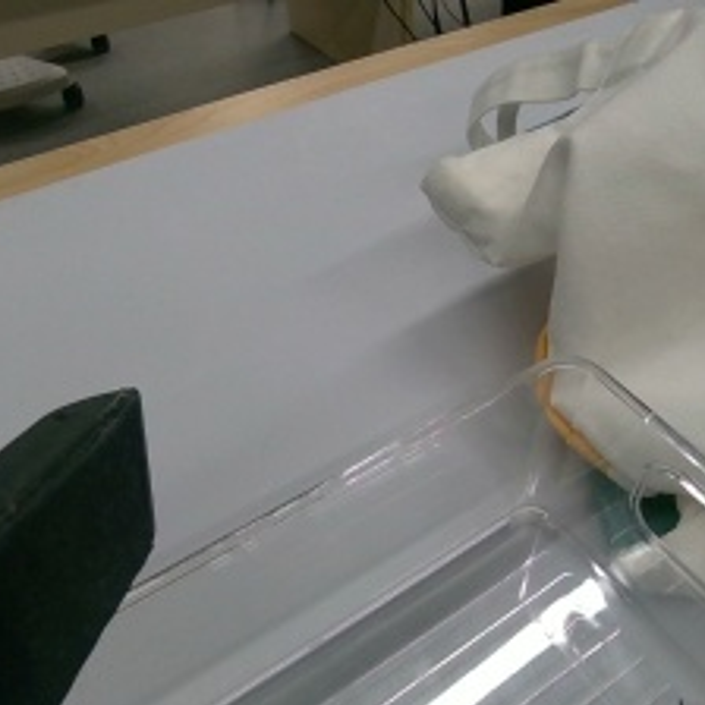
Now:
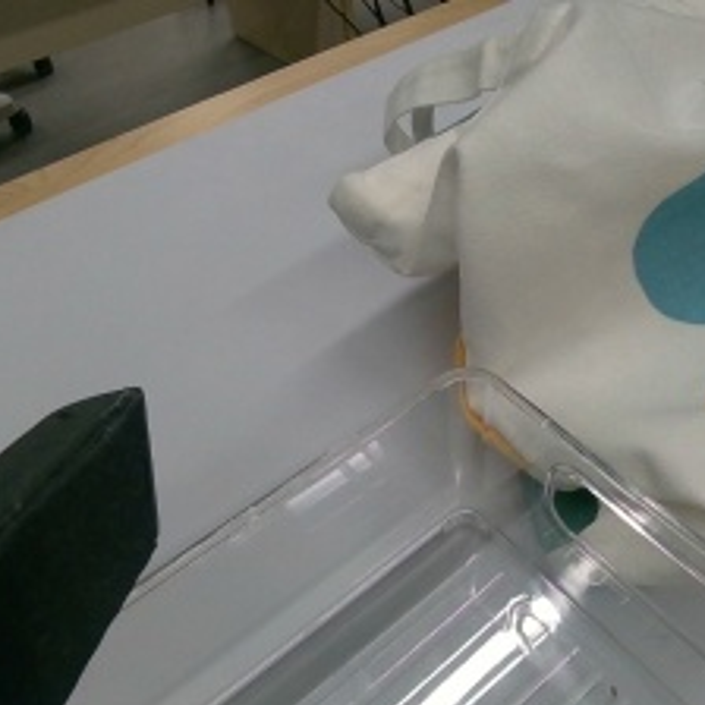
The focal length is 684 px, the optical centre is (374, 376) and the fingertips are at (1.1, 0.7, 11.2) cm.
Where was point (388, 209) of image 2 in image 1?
[484, 196]
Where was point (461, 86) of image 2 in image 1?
[556, 85]
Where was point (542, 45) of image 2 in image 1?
[652, 49]
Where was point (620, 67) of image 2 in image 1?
out of view
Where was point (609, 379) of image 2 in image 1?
[697, 387]
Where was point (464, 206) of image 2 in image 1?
[571, 197]
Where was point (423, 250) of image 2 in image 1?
[516, 240]
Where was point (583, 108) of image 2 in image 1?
[703, 110]
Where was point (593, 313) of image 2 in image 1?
[686, 319]
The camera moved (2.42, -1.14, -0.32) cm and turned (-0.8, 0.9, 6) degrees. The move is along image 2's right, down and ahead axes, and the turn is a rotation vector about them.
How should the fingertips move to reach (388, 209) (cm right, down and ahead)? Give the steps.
Match in image 1: (484, 196)
Lens distortion: small
With the camera's turn undone = (484, 196) rotated by (0.8, -0.9, -6) degrees = (454, 176)
Parallax in x = 454 − 388 = 66 px
Pixels from centre = 454 − 374 = 80 px
Depth = (focal length × move right − pixels from centre × move ahead) / parallax = (684 × 2.42 − 80 × (-0.32)) / 66 = (1655.28 − (-25.6)) / 66 = 1680.88 / 66 = 25.5 cm
Right of the camera = (x − centre x) × depth / focal length = (388 − 374) × 25.5 / 684 = 0.5 cm
Down from the camera = (y − centre y) × depth / focal length = (209 − 376) × 25.5 / 684 = -6.2 cm
From the fingertips = (right, down, depth) − fingertips = (0.5, -6.2, 25.5) − (1.1, 0.7, 11.2) = (-0.6, -6.9, 14.3) cm
Is that point where the fingertips would close? no
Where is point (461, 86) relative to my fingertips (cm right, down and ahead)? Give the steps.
Match in image 1: (556, 85)
Lens distortion: small
With the camera's turn undone = (556, 85) rotated by (0.8, -0.9, -6) degrees = (514, 58)
Parallax in x = 514 − 461 = 53 px
Pixels from centre = 514 − 374 = 140 px
Depth = (focal length × move right − pixels from centre × move ahead) / parallax = (684 × 2.42 − 140 × (-0.32)) / 53 = (1655.28 − (-44.8)) / 53 = 1700.08 / 53 = 32.1 cm
Right of the camera = (x − centre x) × depth / focal length = (461 − 374) × 32.1 / 684 = 4.1 cm
Down from the camera = (y − centre y) × depth / focal length = (86 − 376) × 32.1 / 684 = -13.6 cm
From the fingertips = (right, down, depth) − fingertips = (4.1, -13.6, 32.1) − (1.1, 0.7, 11.2) = (3.0, -14.3, 20.9) cm
Is that point where the fingertips would close? no
